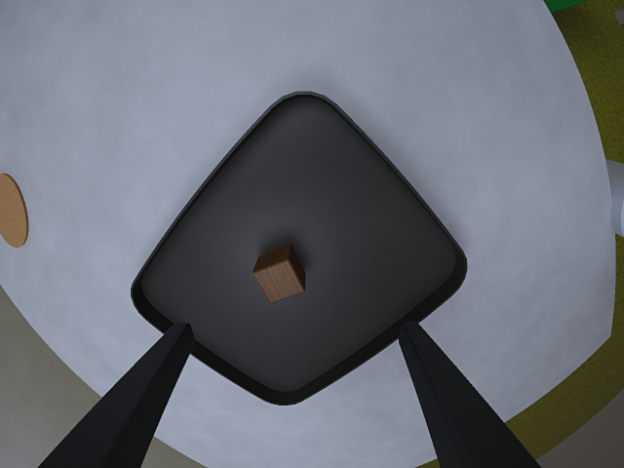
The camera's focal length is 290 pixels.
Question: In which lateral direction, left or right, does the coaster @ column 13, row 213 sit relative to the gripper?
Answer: left

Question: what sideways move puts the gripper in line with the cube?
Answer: 14 mm to the left

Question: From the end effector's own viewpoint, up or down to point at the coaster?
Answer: up

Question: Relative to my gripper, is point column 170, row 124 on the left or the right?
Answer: left

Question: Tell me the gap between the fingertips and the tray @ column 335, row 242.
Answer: 106 mm

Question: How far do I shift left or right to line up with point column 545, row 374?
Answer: 363 mm to the right

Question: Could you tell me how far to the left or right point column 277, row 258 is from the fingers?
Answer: 16 mm to the left

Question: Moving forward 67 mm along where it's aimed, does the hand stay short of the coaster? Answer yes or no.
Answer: yes

